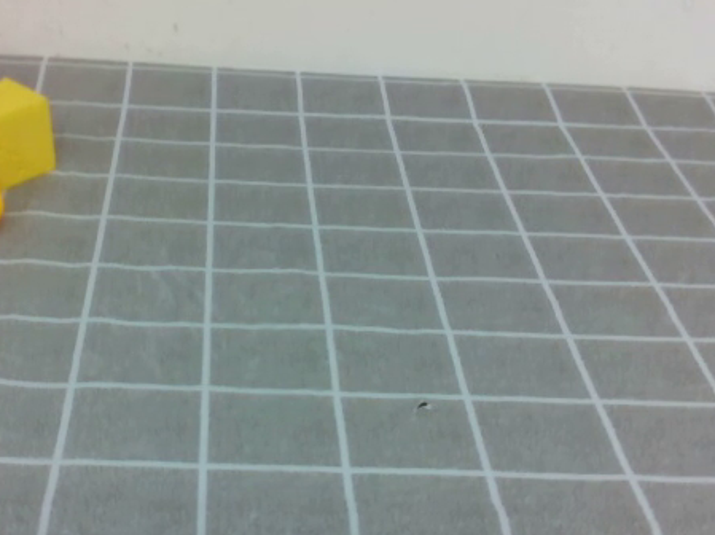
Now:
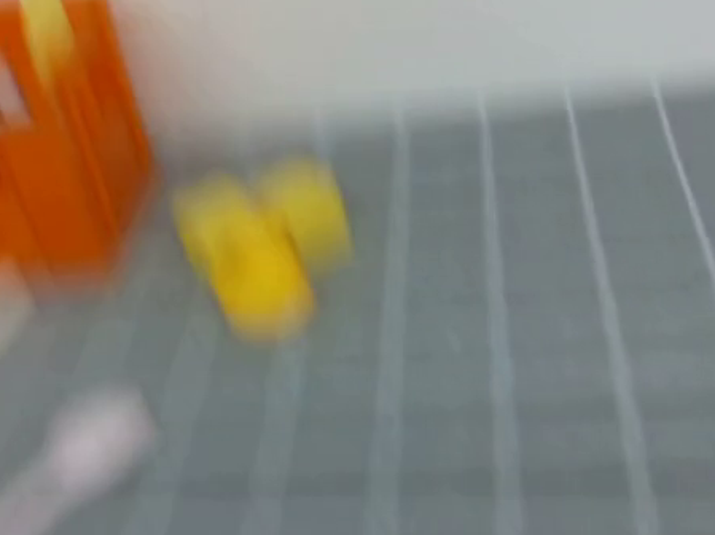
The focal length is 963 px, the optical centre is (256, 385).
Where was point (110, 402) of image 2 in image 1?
out of view
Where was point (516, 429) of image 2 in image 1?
[211, 355]
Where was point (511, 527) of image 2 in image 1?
[192, 450]
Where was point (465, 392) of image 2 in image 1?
[161, 317]
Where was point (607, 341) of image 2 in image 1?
[315, 282]
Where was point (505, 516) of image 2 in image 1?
[187, 439]
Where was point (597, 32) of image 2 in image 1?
[332, 5]
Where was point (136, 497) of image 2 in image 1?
out of view
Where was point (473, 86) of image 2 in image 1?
[207, 43]
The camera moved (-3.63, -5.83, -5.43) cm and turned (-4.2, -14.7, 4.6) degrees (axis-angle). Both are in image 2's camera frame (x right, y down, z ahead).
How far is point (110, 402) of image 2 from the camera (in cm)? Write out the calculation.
In image 1: out of view, so can't triangulate
Depth by eye: about 45.9 cm
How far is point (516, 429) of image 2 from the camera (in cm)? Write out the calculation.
In image 1: (211, 355)
Lens distortion: small
Corrected for the turn = (211, 355) rotated by (4.2, 14.7, -4.6) degrees = (456, 276)
Parallax in y = 276 - 429 = -153 px
Pixels from centre = 276 - 385 = -109 px
Depth = (focal length * move down - pixels from centre * move ahead) / parallax = (963 * (-5.83) - (-109) * (-5.43)) / (-153) = (-5614.29 - 591.87) / (-153) = -6206.16 / (-153) = 40.6 cm
